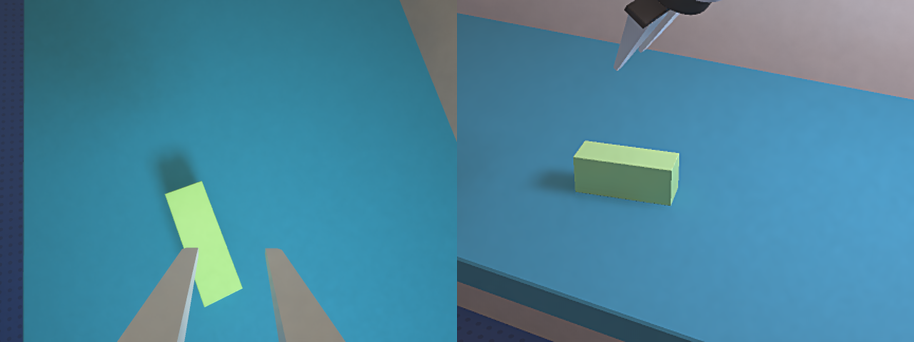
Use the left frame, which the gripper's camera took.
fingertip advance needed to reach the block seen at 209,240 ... 7.6 cm
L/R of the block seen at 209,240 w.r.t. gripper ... left
